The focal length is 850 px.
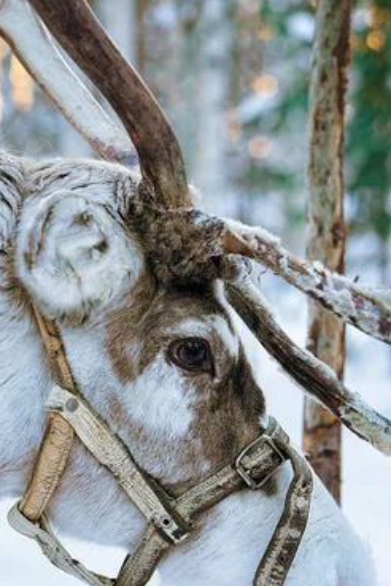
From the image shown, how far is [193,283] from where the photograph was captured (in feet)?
6.76

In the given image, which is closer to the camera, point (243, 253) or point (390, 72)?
point (243, 253)

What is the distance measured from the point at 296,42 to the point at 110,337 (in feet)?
27.9

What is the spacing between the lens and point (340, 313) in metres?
1.96

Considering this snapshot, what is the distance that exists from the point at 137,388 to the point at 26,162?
690 mm

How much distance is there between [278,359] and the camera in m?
2.15

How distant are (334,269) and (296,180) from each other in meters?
12.1

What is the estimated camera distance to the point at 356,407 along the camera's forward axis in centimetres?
203

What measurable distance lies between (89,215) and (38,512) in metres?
0.73

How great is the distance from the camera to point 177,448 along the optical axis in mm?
2034

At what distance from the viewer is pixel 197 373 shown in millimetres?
2046

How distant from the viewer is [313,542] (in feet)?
6.80

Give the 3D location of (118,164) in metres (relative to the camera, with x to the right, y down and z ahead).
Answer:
(-0.21, -0.36, 2.35)

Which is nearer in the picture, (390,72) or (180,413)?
(180,413)

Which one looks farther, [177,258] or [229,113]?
[229,113]

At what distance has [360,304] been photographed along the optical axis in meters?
1.95

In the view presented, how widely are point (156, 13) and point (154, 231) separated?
15735mm

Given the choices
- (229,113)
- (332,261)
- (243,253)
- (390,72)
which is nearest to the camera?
(243,253)

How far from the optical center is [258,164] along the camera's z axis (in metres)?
15.6

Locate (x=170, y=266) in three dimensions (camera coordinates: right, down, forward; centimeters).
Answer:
(-6, -6, 202)

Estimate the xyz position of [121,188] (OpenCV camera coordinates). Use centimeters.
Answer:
(-18, -26, 207)

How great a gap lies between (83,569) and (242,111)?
41.4ft

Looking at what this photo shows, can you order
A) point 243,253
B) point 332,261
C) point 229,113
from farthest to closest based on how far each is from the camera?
1. point 229,113
2. point 332,261
3. point 243,253
